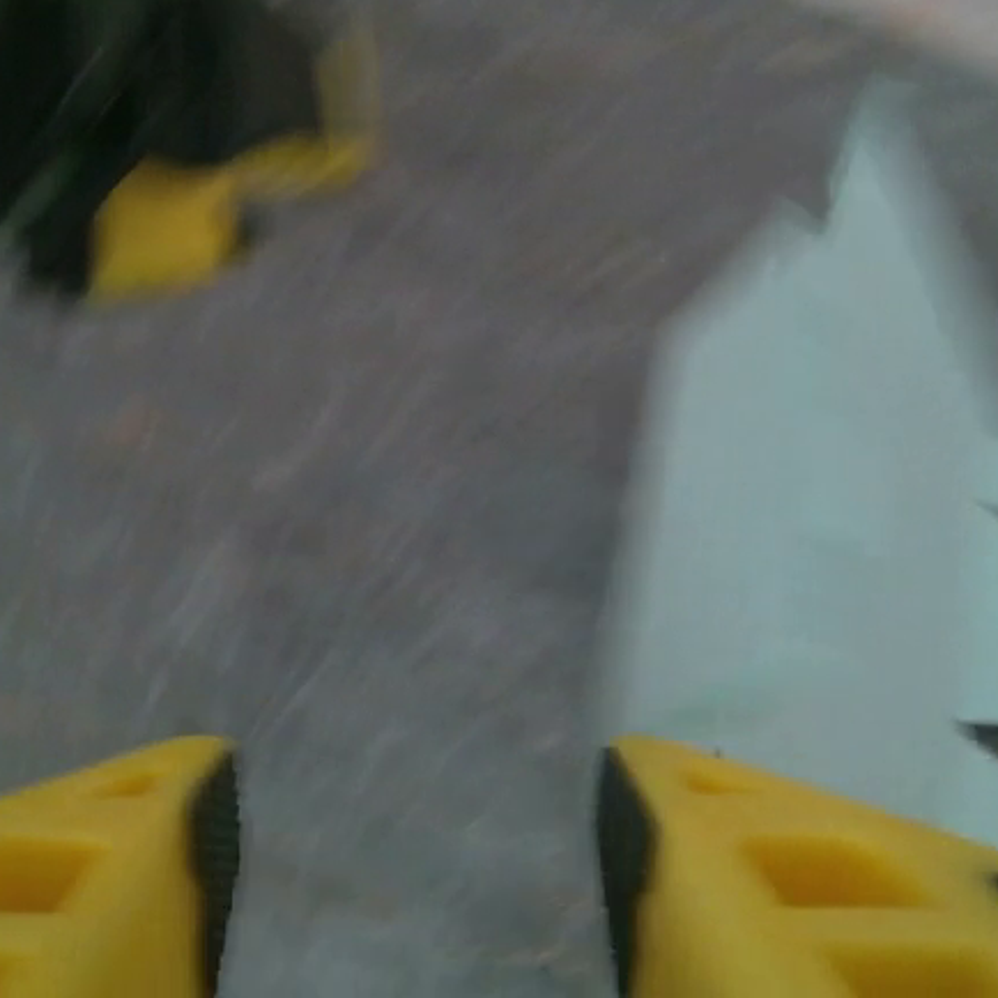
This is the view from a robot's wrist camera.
The flat pale blue cut-out sheet @ [833, 539] within 510mm of the fingers' ends? Format: JSON
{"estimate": true}
